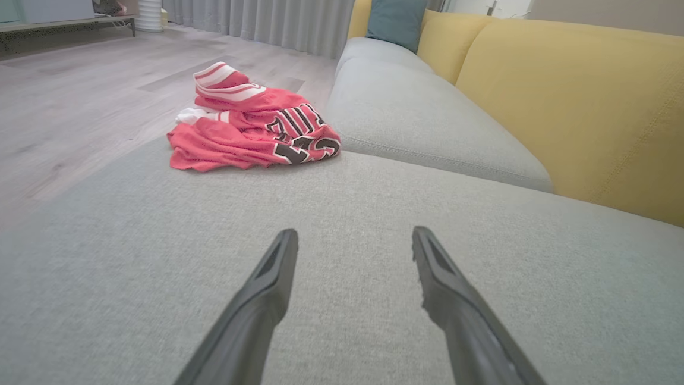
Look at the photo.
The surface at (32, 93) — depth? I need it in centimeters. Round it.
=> about 126 cm
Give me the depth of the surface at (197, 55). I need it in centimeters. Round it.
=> about 234 cm
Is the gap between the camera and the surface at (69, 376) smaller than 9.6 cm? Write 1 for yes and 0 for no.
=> 0
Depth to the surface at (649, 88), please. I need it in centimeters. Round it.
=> about 52 cm
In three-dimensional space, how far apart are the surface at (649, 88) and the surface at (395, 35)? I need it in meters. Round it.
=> about 2.20 m
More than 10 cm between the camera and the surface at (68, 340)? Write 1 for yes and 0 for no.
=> 1
